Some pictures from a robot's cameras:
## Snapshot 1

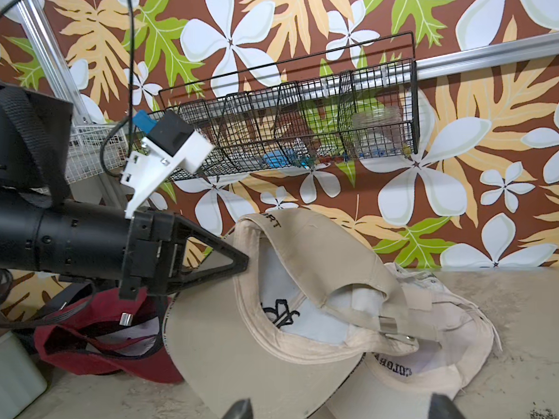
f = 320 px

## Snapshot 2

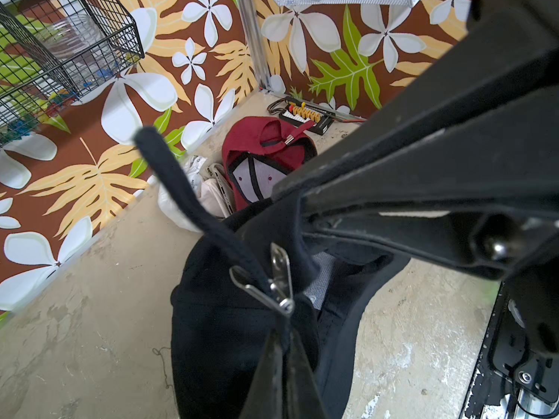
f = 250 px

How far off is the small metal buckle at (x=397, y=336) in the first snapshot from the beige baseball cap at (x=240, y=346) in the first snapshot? 16.2 cm
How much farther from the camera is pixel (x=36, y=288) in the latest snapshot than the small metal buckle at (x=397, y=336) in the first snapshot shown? 25.7 cm
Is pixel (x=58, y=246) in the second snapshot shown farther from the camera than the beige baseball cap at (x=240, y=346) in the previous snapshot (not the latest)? yes
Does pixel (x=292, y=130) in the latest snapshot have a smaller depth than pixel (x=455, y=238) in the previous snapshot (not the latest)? yes
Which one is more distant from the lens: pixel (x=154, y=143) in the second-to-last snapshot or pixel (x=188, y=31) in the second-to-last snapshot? pixel (x=188, y=31) in the second-to-last snapshot
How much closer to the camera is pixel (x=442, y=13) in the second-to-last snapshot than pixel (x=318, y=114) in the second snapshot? 12.7 cm
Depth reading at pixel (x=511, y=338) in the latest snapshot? 34.8 cm
